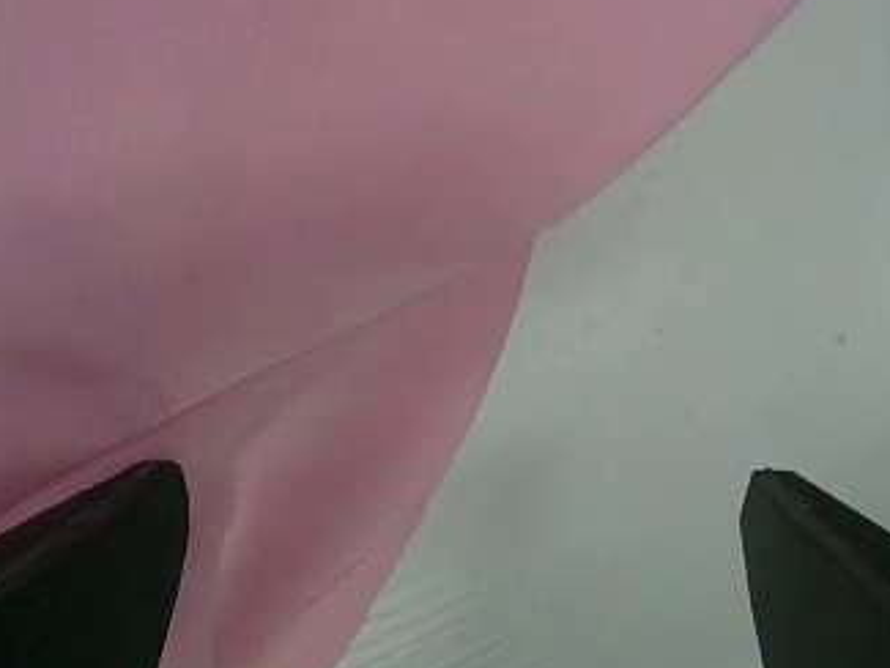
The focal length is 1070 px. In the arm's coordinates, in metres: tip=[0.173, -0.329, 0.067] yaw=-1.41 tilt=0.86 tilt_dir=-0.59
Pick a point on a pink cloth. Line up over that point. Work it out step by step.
Pink cloth: at (130, 69)
Spot straight below the gripper: (300, 404)
Offset right in the picture ≈ -0.024 m
Offset up in the picture ≈ 0.056 m
Picture right, in the arm's axes = (cos(yaw), sin(yaw)) = (cos(-1.41), sin(-1.41)) = (0.160, -0.987)
Picture up, in the arm's axes = (-sin(yaw), cos(yaw)) = (0.987, 0.160)
Move = offset right · picture right + offset up · picture up = -0.024 · (0.160, -0.987) + 0.056 · (0.987, 0.160) = (0.051, 0.033) m
New position = tip + move = (0.173, -0.329) + (0.051, 0.033) = (0.224, -0.296) m
Distance to move = √(0.051² + 0.033²) = 0.061 m
Already lined up (within 0.02 m)? 0.061 ≥ 0.02, so no
